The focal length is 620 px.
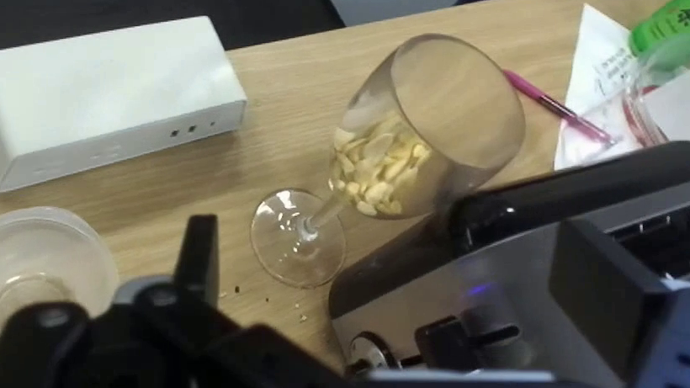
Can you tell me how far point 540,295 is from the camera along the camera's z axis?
12.56 inches

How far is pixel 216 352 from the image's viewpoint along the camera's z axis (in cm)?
9.2

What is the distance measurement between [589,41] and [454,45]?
0.51m

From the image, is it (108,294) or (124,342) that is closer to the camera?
(124,342)

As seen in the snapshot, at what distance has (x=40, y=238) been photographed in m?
0.35

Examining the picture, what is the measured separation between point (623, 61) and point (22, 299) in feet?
2.35

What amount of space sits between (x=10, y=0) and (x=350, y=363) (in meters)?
1.39

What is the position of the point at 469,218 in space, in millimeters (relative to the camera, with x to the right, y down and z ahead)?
(65, 12, 334)

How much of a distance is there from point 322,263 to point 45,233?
8.16 inches

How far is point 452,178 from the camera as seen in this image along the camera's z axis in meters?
0.32

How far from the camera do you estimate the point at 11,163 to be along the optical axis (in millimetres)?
355

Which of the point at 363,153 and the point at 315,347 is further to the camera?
the point at 315,347

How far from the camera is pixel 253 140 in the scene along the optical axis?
0.50m

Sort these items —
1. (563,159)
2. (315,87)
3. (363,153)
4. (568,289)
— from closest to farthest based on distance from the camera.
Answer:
1. (568,289)
2. (363,153)
3. (315,87)
4. (563,159)

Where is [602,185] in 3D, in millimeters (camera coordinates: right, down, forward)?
(147, -5, 375)

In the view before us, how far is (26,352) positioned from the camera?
0.09m

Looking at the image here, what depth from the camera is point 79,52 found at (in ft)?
1.28
